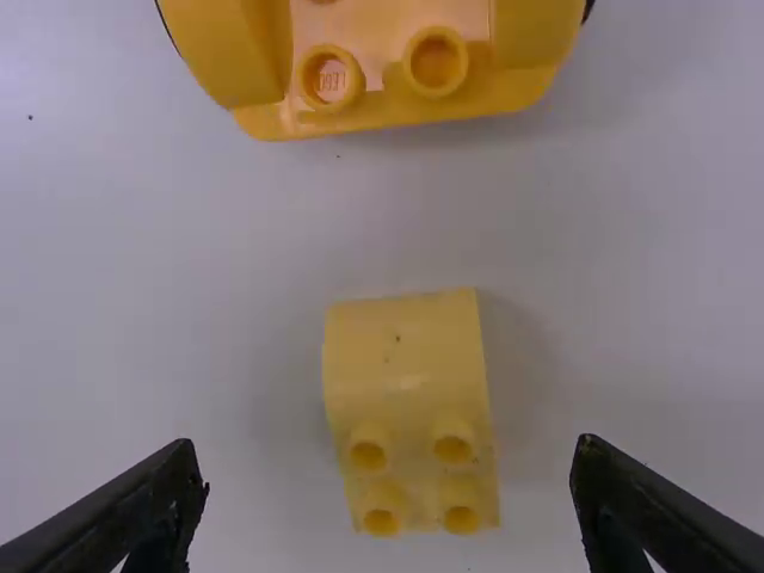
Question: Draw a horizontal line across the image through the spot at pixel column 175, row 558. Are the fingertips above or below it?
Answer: above

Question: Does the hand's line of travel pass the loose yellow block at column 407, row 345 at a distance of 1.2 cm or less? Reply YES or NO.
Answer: NO

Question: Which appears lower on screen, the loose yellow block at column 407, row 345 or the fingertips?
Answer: the fingertips

